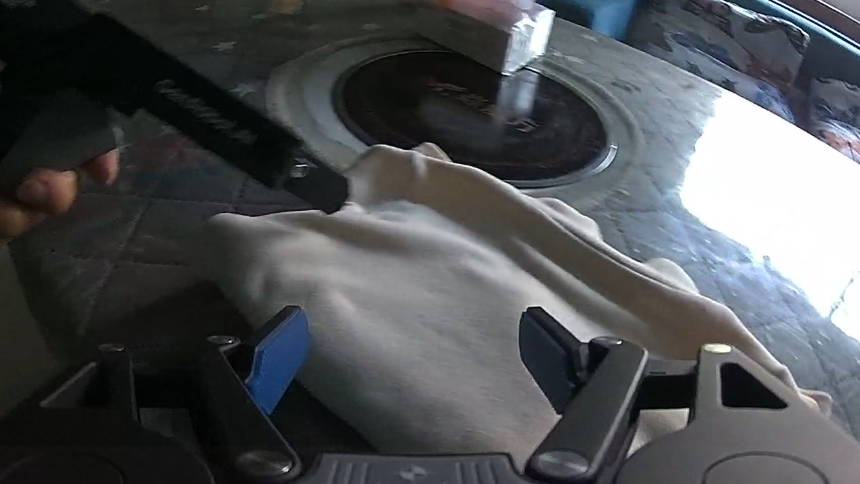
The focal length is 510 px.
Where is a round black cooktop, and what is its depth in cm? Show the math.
Location: (523, 127)
Edges: (341, 78), (607, 149)
Span in pixels = sqrt((607 - 341)^2 + (149 - 78)^2) = 275 px
Actual span: about 23.4 cm
Distance = focal length * actual span / span in pixels = 510 * 23.4 / 275 = 43.4 cm
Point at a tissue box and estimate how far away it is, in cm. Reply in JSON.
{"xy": [482, 26], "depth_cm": 47.0}
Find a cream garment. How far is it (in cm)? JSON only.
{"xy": [414, 286], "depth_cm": 21.3}
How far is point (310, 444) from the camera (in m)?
0.174
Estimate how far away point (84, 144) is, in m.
0.177
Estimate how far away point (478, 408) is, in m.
0.164
